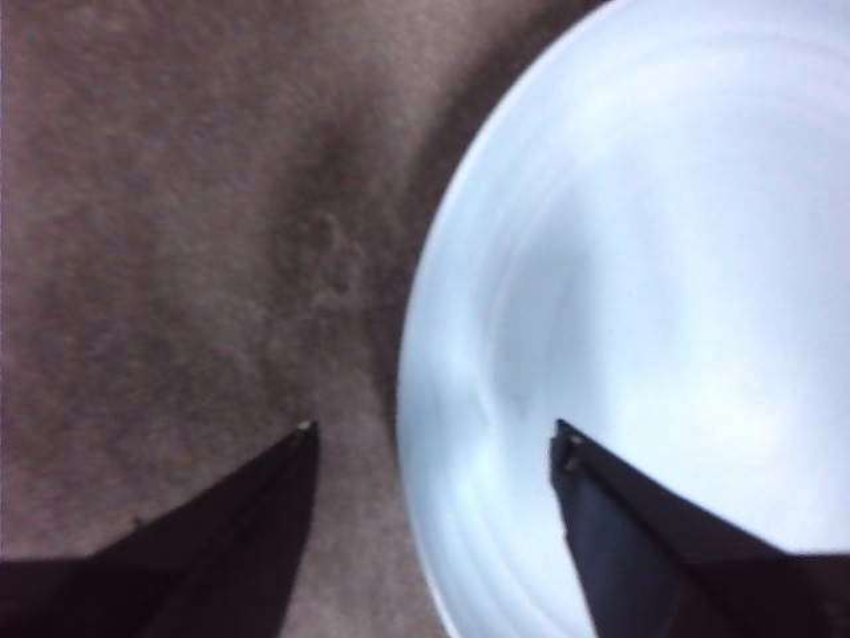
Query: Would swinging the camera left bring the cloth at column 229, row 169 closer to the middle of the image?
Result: yes
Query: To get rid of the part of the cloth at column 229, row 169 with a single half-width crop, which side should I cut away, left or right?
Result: left
